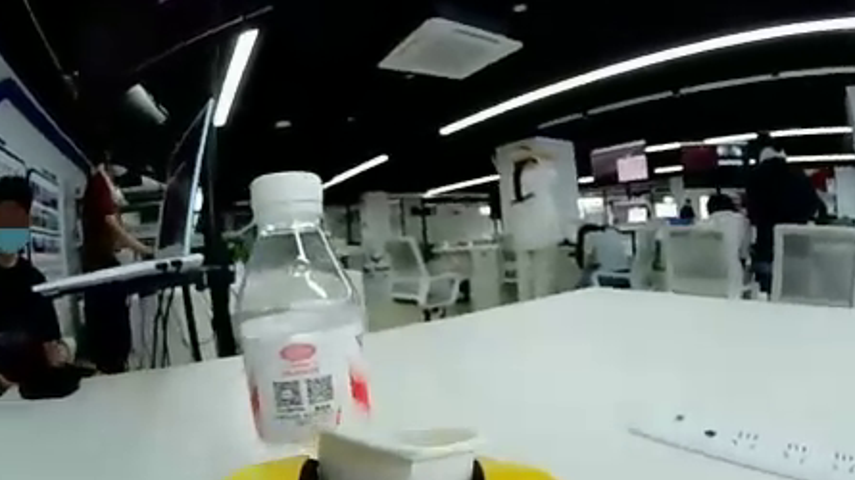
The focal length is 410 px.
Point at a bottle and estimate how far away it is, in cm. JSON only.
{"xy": [296, 315], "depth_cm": 15.9}
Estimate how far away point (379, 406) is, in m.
0.351
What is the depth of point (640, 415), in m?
0.259
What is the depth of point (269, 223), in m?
0.169
